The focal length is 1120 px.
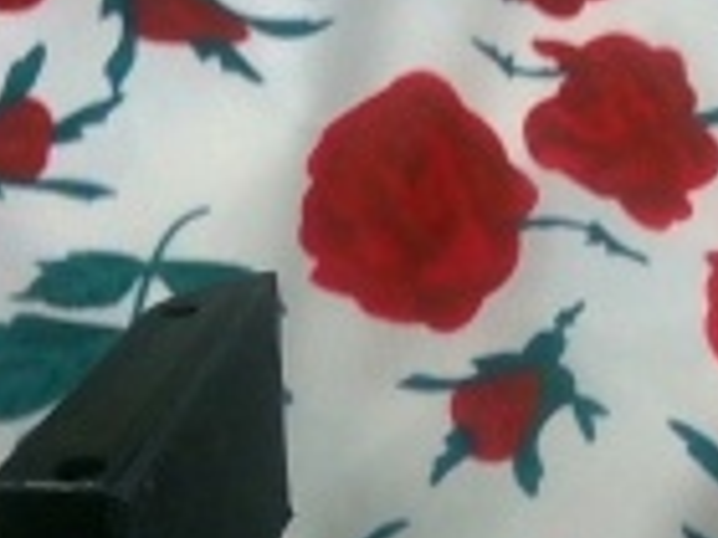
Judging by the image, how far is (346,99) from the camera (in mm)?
145

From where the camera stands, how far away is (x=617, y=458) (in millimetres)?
119

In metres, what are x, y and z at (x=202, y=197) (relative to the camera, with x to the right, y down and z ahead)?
(-0.018, -0.008, 0.135)

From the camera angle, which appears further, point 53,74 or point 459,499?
point 53,74

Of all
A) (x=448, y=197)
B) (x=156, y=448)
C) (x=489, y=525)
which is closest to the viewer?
(x=156, y=448)

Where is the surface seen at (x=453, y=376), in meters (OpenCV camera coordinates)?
(0.011, 0.012, 0.124)

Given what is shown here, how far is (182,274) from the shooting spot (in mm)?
129

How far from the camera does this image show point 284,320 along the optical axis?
12.7 cm

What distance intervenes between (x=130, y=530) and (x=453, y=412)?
6.0 cm

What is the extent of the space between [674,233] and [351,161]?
0.04m

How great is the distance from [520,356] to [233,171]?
4.1cm

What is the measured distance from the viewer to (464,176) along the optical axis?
0.14 metres

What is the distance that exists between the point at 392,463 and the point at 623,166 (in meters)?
0.05

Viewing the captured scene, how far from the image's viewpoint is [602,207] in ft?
0.45

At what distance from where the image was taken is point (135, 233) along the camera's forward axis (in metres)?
0.13

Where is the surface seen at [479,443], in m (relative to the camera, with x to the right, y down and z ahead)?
(0.013, 0.019, 0.120)

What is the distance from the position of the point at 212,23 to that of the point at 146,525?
95 mm

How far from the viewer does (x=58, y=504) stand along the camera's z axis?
6.6cm

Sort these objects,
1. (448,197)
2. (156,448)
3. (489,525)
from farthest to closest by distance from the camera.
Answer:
(448,197)
(489,525)
(156,448)

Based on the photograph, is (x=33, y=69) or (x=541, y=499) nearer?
(x=541, y=499)

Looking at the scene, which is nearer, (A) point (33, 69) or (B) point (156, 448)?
(B) point (156, 448)

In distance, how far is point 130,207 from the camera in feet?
0.44

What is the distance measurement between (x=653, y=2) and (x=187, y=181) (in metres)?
0.07
